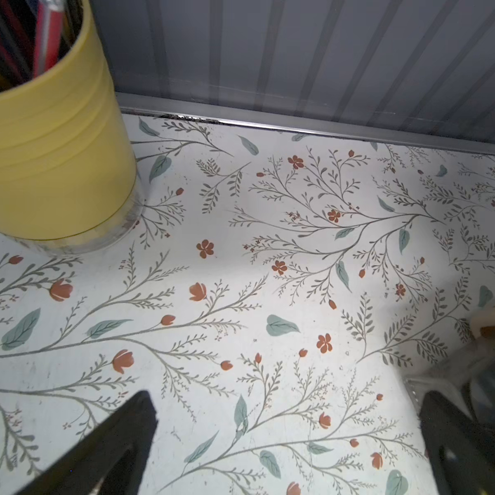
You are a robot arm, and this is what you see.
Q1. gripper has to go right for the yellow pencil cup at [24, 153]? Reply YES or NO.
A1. NO

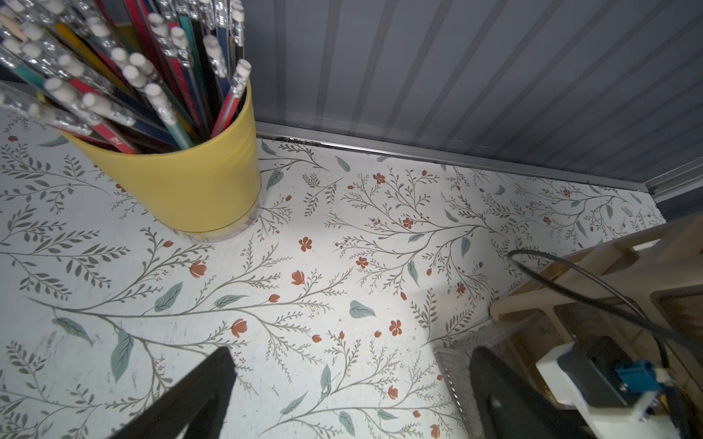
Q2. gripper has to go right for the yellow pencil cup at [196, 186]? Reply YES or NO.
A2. NO

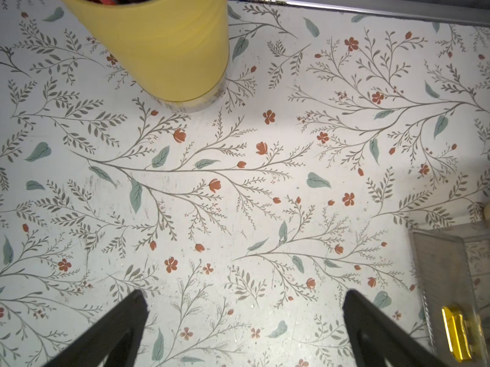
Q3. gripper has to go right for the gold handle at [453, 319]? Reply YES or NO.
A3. YES

